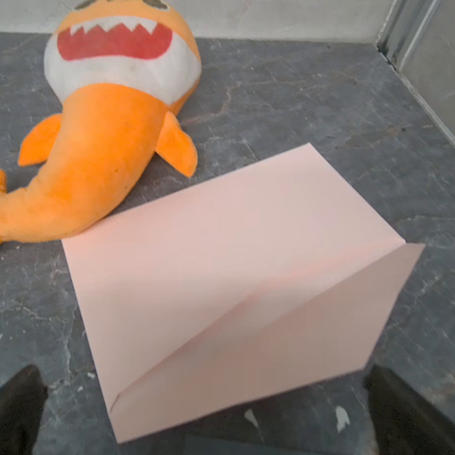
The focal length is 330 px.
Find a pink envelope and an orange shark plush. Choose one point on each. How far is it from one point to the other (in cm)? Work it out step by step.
Pink envelope: pixel (240, 282), depth ≈ 21.0 cm
Orange shark plush: pixel (122, 66), depth ≈ 21.0 cm
Offset across the image ≈ 14.9 cm
Depth offset = 21.0 − 21.0 = 0.0 cm
Total distance = √(offset across the image² + depth offset²) = √(14.9² + 0.0²) = 14.9 cm
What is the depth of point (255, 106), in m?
0.328
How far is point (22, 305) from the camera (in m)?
0.191
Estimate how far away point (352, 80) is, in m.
0.378
